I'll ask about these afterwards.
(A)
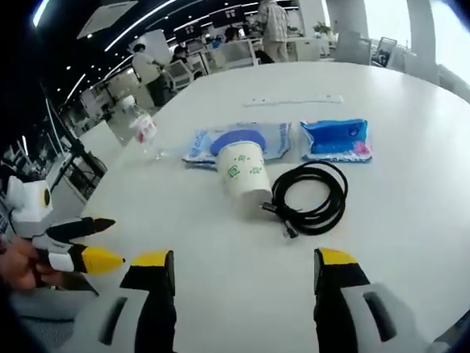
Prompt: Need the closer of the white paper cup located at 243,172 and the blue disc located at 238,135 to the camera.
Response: the white paper cup

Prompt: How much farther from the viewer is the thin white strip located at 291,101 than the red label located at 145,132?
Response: 7.9 centimeters

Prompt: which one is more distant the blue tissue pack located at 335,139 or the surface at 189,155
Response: the surface at 189,155

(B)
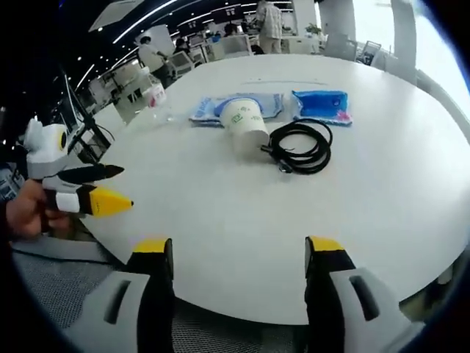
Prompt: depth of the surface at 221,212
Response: 19.1 centimeters

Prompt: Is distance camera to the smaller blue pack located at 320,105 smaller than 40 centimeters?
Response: yes

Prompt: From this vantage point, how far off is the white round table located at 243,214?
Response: 18.5 centimeters

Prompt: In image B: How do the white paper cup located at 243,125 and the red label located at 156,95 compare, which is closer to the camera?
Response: the white paper cup

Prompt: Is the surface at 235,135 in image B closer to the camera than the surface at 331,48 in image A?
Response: yes

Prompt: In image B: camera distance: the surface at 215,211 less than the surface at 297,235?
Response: no

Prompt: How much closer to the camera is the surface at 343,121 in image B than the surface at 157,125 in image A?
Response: 33.4 centimeters

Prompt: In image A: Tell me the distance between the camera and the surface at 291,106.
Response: 40.1 centimeters

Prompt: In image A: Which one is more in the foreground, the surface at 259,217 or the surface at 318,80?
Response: the surface at 259,217

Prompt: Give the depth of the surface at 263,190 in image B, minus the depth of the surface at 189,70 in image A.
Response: -212.6 centimeters

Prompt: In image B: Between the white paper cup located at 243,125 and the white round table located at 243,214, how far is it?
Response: 12.1 centimeters

